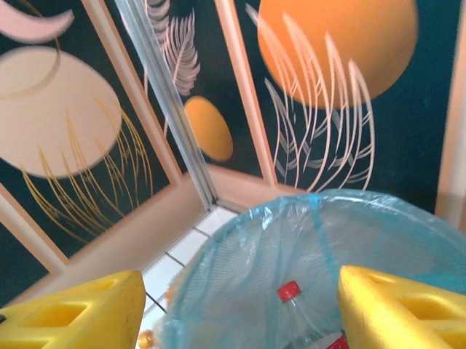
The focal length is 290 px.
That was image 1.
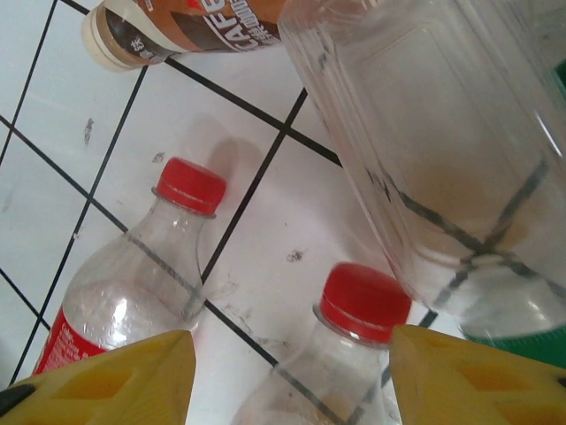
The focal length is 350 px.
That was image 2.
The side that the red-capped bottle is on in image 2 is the left.
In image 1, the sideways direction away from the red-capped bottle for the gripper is left.
